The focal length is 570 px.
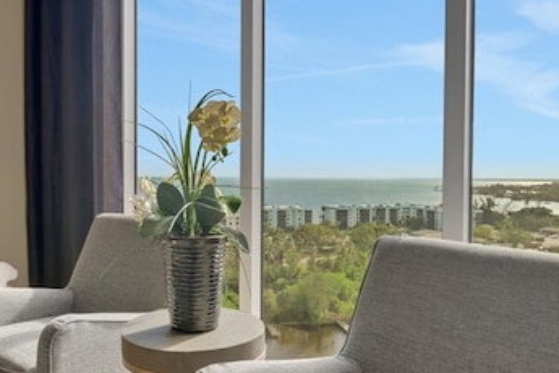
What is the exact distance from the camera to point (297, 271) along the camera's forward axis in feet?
8.22

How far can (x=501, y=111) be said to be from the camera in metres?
1.98

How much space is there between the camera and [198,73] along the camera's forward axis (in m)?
2.75

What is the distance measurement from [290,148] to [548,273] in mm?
1308

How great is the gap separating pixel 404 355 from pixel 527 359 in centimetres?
30

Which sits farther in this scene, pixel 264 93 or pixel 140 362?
pixel 264 93

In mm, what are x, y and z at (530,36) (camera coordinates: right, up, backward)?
(809, 486, -1943)

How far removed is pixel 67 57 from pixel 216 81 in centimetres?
88

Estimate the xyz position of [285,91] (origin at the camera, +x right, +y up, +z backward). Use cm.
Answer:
(2, 41, -251)

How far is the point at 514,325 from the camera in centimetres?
138

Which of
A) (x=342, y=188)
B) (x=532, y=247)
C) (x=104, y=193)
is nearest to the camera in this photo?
(x=532, y=247)

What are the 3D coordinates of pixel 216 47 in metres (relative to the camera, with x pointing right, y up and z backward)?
(-0.31, 0.66, -2.70)

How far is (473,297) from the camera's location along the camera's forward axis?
1460 millimetres

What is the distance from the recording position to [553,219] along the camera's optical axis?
1943 millimetres

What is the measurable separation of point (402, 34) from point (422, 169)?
1.69 ft

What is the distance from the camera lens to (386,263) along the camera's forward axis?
1659mm

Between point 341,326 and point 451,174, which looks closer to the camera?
point 451,174

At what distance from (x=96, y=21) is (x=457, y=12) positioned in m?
1.77

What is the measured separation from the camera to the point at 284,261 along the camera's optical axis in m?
2.54

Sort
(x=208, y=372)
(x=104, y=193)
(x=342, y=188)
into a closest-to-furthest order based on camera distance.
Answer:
1. (x=208, y=372)
2. (x=342, y=188)
3. (x=104, y=193)

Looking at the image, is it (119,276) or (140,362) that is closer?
(140,362)

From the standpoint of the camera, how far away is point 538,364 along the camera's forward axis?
1.32 meters

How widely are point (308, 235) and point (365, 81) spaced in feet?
2.24
